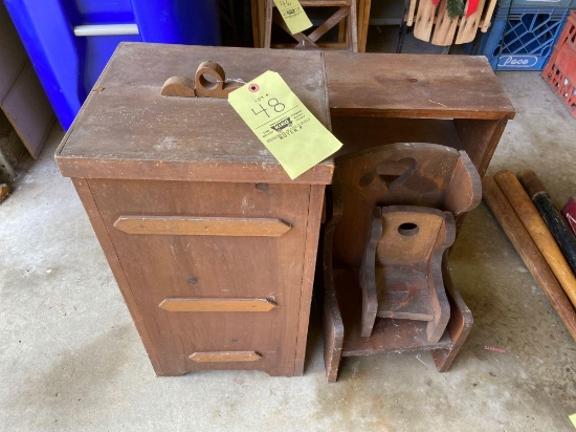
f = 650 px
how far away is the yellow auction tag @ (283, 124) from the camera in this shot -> 100.5 cm
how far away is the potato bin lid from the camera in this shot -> 102.4 cm
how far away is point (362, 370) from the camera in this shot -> 148.8 cm
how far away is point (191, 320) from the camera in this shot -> 128.6 cm
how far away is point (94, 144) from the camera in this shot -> 97.8 cm
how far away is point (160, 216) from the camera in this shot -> 104.6 cm
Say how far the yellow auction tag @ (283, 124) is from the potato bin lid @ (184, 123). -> 15.6 cm
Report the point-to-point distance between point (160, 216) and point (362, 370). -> 67.8 cm
